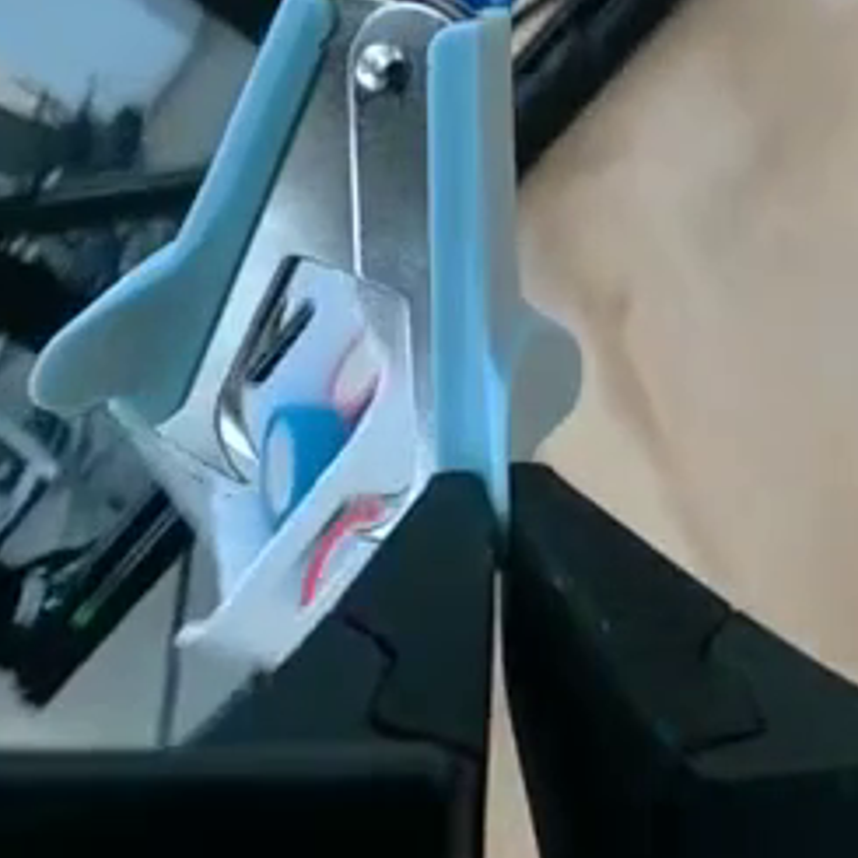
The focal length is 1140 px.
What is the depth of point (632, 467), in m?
0.397
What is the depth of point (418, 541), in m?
0.087
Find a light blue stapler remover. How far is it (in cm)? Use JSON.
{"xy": [358, 187], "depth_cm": 10.8}
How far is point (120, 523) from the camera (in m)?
0.771
